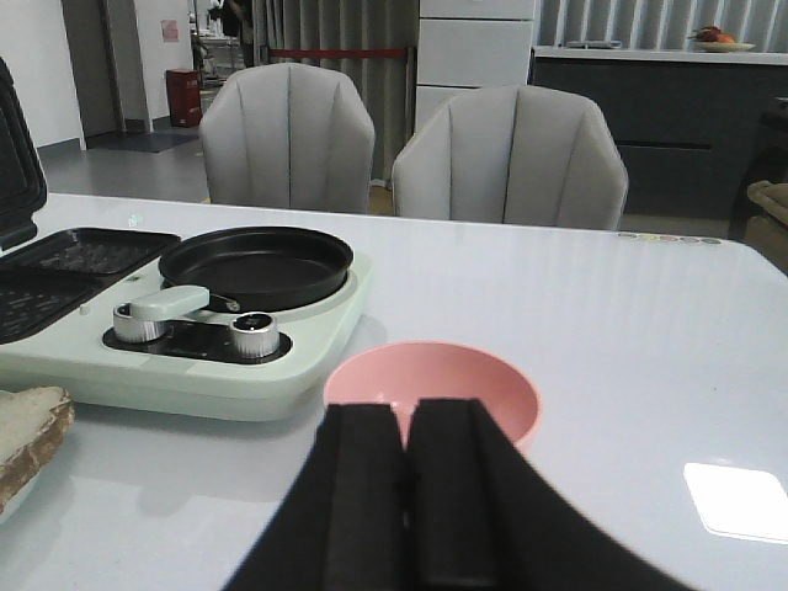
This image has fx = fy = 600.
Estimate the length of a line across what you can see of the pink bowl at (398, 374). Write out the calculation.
Physical size ≈ 13.1 cm
Edge pixels: (326, 383), (539, 401)
Apparent size = √((539 − 326)² + (401 − 383)²) = 214 px
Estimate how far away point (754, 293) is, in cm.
68.2
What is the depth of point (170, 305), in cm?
38.9
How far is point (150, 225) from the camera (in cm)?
86.0
